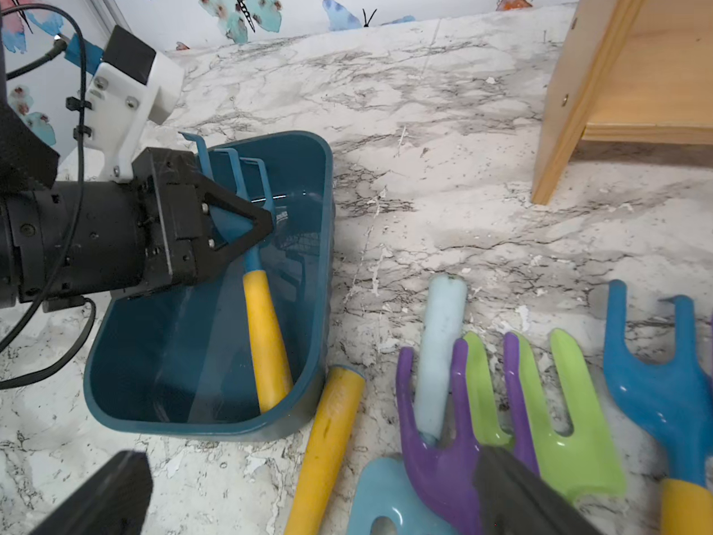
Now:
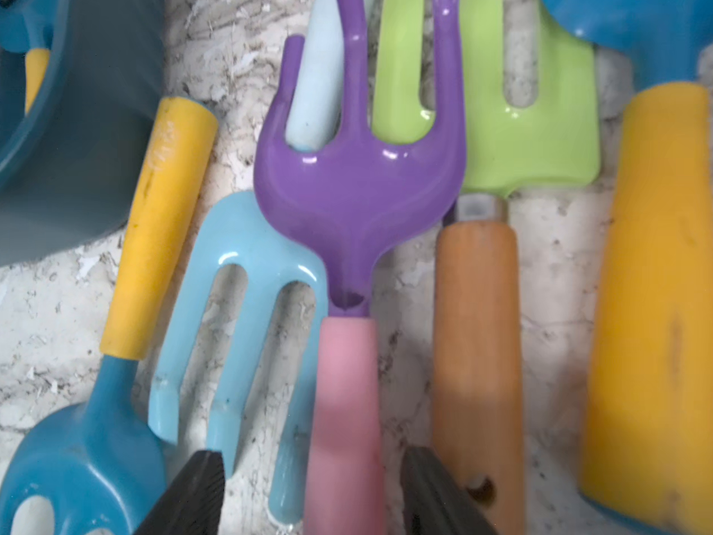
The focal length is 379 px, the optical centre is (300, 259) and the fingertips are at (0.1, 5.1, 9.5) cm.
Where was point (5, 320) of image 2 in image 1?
[175, 491]
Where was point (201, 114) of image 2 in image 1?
[360, 381]
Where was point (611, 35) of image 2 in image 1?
[648, 425]
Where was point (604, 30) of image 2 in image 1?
[644, 421]
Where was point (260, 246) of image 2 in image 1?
[407, 505]
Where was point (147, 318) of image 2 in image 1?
[314, 530]
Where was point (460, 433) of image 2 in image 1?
out of view
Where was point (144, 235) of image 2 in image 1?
[321, 466]
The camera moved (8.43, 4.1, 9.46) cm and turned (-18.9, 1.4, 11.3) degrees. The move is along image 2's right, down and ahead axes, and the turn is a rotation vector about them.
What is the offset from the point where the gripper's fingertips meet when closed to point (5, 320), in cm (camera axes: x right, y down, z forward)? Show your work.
Same point in image 1: (175, 491)
Lens distortion: small
Corrected for the turn = (175, 491) rotated by (18.9, -1.4, -11.3) degrees = (213, 362)
Disparity in x = 213 − 5 = 208 px
Pixels from centre = 213 − 300 = -87 px
Depth = (focal length × move right − pixels from centre × move ahead) ÷ disparity = (379 × 8.43 − (-87) × 9.46) ÷ 208 = (3194.97 − (-823.02)) ÷ 208 = 4017.99 ÷ 208 = 19.3 cm
Right of the camera ≈ -15.1 cm
Down from the camera ≈ 2.9 cm
From the fingertips = (right, down, depth) − fingertips = (-15.1, 2.9, 19.3) − (0.1, 5.1, 9.5) = (-15.2, -2.2, 9.8) cm
Between the fingers? no
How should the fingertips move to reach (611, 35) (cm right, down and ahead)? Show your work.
Same point in image 1: (648, 425)
Lens distortion: small, but non-square pixels can throw off triangulation
Depth ≈ 11.4 cm
Right of the camera ≈ 9.4 cm
Down from the camera ≈ -6.3 cm
From the fingertips = (right, down, depth) − fingertips = (9.4, -6.3, 11.4) − (0.1, 5.1, 9.5) = (9.3, -11.4, 1.9) cm
Between the fingers? no
